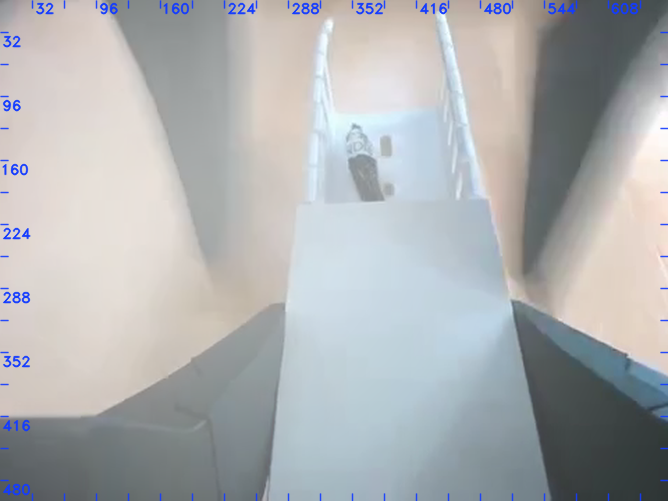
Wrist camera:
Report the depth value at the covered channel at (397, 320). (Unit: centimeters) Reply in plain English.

The camera is 9.3 cm from the covered channel at (397, 320).

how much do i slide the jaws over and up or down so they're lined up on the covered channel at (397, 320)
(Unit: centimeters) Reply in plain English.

Roughly 0.4 cm left and 1.0 cm up.

